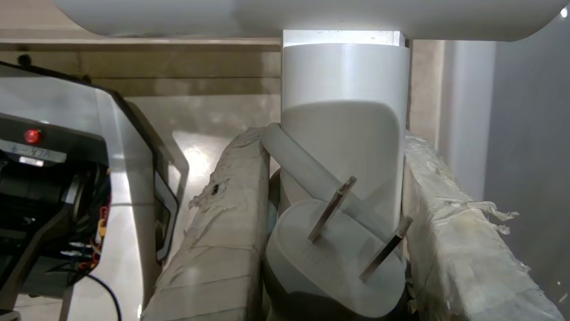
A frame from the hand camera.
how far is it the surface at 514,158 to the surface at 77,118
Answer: ~73.6cm
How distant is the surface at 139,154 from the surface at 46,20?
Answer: ~27.9cm
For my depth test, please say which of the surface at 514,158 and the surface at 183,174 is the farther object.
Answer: the surface at 183,174
